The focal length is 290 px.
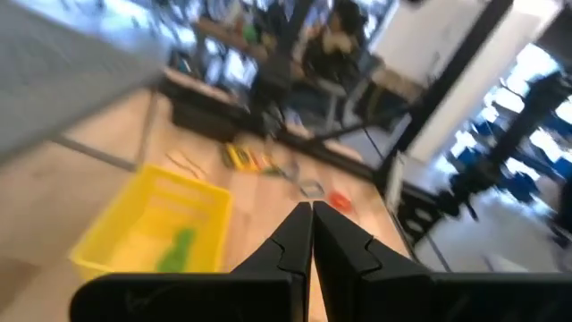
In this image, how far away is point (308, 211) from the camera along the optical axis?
0.095 m

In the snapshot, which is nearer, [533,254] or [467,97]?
[533,254]

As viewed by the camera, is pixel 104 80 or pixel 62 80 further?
pixel 104 80

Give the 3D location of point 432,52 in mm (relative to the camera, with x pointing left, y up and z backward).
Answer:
(-2020, 1564, -4018)

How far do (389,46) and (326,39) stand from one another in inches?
96.81

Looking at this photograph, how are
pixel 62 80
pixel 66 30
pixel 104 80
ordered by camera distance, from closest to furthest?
pixel 62 80 → pixel 104 80 → pixel 66 30

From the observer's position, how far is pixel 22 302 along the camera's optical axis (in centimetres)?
22.8

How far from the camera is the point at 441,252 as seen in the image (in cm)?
248.5

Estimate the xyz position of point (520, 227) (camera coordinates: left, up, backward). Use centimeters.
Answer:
(-324.8, -88.6, -399.0)

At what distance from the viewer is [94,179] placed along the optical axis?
36.6cm

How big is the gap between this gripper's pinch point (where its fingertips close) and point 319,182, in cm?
53.0

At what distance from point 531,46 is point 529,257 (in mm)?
2630

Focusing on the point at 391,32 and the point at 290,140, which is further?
the point at 391,32

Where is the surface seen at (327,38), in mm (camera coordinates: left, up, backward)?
(-267, 840, -1937)

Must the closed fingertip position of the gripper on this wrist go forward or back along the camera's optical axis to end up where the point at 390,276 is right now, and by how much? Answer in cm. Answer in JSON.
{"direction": "back", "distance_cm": 5.7}

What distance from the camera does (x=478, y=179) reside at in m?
0.754

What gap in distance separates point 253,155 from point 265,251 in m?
0.526

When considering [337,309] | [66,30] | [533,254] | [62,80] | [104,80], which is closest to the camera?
[337,309]

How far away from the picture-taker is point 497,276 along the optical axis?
0.115 feet

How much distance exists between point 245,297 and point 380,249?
0.140ft

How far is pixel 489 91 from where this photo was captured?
388.0 centimetres

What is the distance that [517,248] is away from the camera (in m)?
3.338

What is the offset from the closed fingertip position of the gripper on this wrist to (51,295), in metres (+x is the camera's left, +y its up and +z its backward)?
(0.208, -0.091, -0.130)

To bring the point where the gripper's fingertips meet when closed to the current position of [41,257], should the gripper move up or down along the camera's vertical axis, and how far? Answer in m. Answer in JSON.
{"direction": "down", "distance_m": 0.066}

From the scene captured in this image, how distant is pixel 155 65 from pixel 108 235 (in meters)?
0.203

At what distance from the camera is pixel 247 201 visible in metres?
0.467

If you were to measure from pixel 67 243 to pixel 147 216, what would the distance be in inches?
3.29
